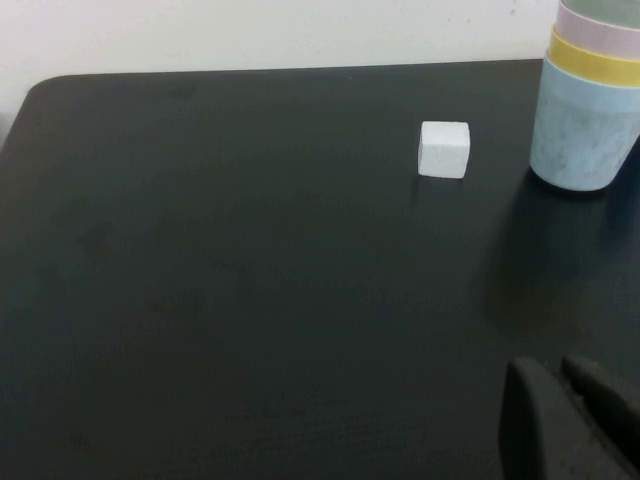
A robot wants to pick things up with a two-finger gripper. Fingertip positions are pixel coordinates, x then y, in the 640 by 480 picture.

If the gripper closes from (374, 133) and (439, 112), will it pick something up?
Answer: No

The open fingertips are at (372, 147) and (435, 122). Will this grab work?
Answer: No

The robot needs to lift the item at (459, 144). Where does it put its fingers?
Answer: [[404, 153], [479, 159]]

